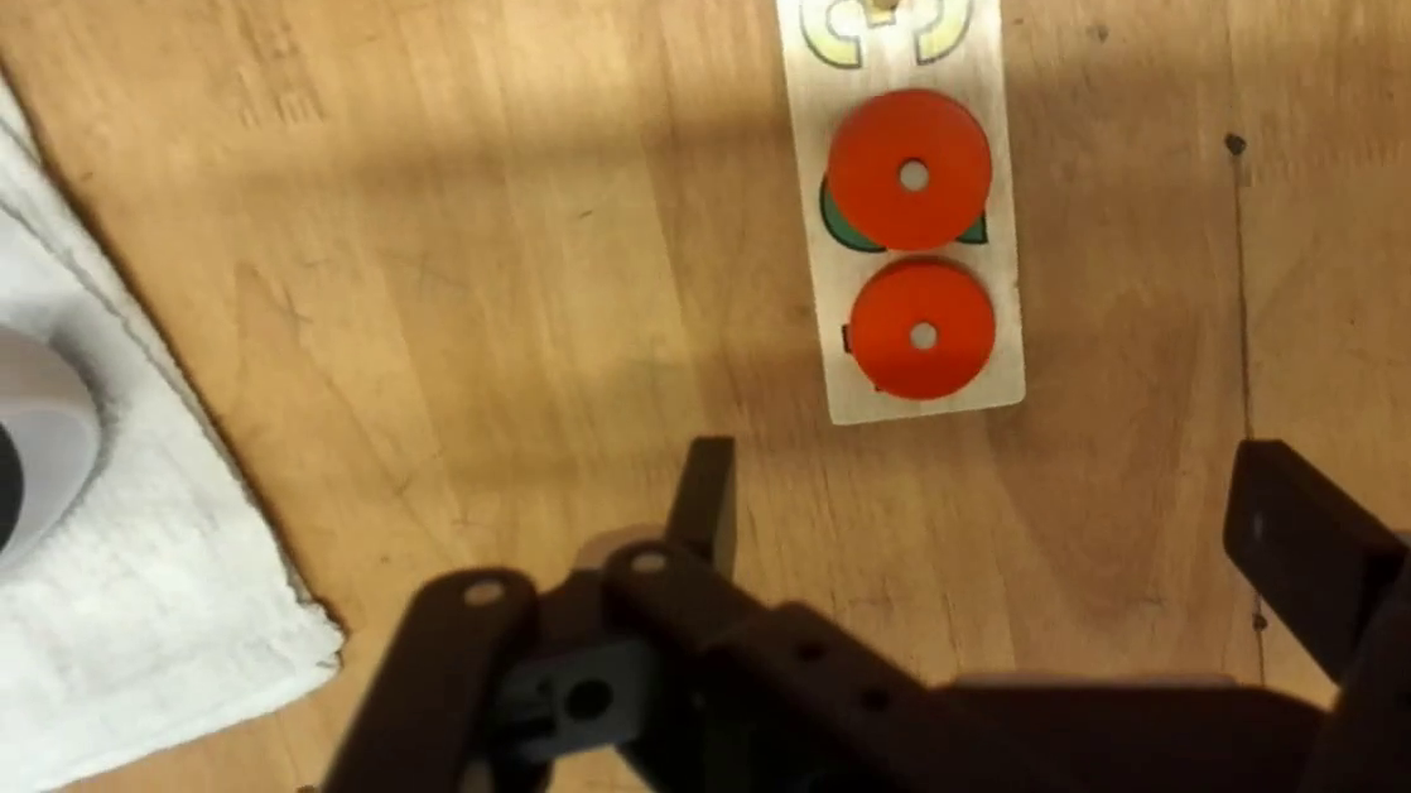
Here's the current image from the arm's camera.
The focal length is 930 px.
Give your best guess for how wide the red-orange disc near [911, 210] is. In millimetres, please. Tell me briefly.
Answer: About 37 millimeters.
